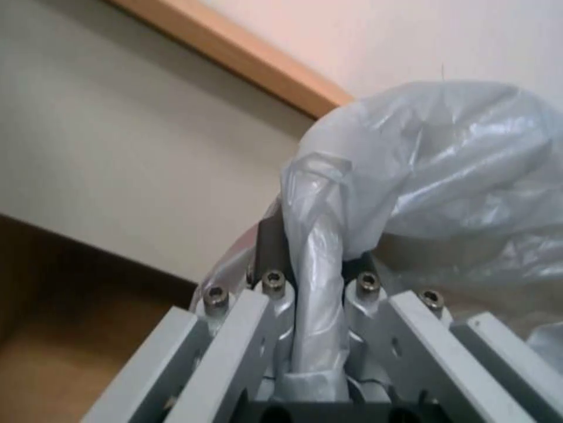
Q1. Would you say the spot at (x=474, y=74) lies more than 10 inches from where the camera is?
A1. Yes

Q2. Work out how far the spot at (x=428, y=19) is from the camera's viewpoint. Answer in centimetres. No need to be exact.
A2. 48 centimetres

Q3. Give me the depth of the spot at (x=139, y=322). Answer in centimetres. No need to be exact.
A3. 51 centimetres

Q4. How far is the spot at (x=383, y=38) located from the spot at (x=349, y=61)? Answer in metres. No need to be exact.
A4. 0.06 metres

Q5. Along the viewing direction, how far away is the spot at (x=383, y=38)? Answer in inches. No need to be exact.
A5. 19 inches

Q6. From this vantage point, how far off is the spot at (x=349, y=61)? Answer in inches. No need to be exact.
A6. 19 inches

